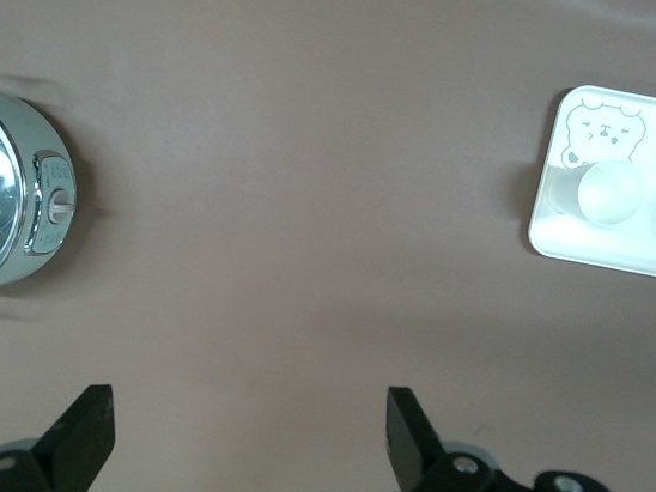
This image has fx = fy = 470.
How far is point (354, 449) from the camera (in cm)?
64.7
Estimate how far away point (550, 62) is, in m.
0.587
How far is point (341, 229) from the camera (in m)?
0.614
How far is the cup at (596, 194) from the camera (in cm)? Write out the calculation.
True size ≈ 7.2 cm
Opposite edges: (596, 163), (596, 224)
Size in pixels = 224 − 163 = 61 px
Distance = focal length × true size ÷ size in pixels = 470 × 7.2 ÷ 61 = 55.5 cm
